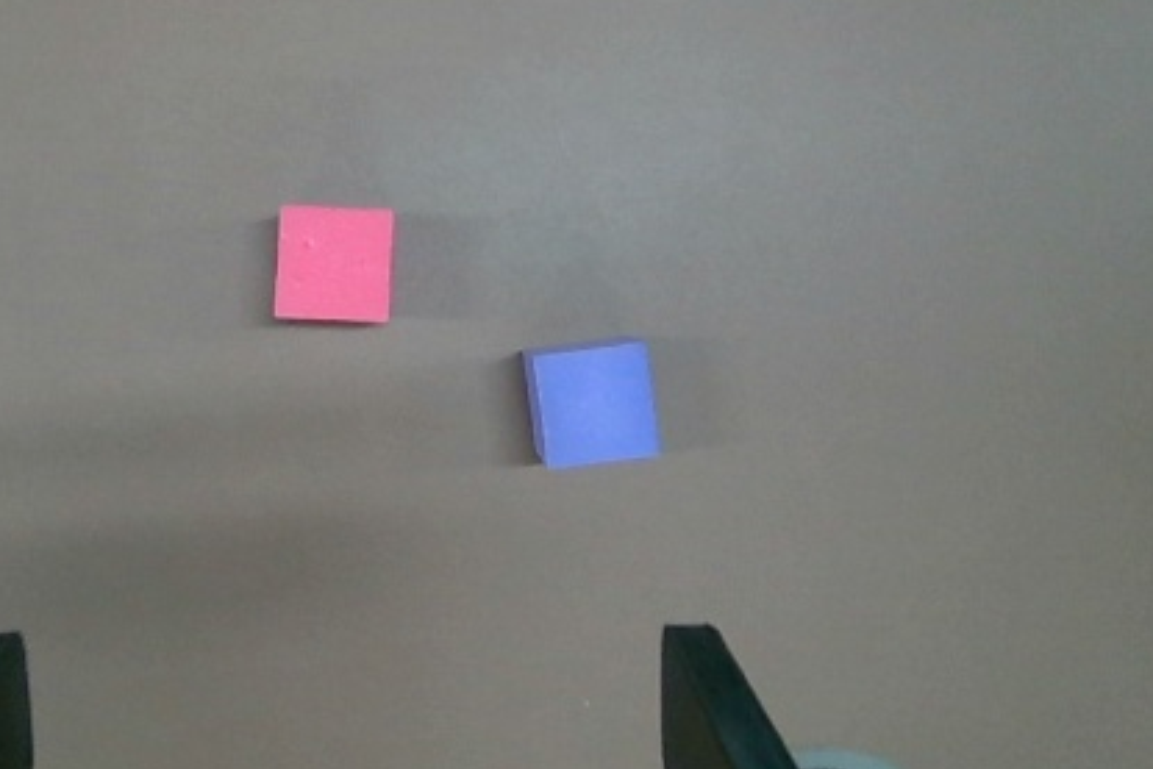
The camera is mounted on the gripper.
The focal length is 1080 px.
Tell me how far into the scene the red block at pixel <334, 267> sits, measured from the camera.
56 cm

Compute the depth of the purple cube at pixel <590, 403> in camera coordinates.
56 cm

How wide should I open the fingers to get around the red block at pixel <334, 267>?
6 cm

